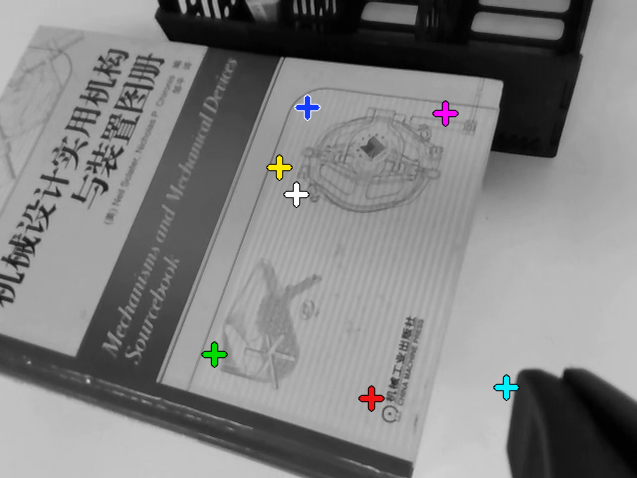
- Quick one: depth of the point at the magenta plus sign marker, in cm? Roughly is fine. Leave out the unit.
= 28
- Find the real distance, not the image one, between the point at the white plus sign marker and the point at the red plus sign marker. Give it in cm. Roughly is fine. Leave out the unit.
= 10
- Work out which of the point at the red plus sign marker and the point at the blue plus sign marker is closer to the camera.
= point at the red plus sign marker
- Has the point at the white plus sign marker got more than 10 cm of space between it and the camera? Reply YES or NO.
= YES.
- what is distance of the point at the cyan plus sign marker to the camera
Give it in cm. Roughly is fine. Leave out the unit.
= 33
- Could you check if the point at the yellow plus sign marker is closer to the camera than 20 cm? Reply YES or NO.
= NO.
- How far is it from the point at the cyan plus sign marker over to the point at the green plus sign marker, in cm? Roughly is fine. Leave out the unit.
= 17
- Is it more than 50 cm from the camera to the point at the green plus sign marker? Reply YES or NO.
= NO.
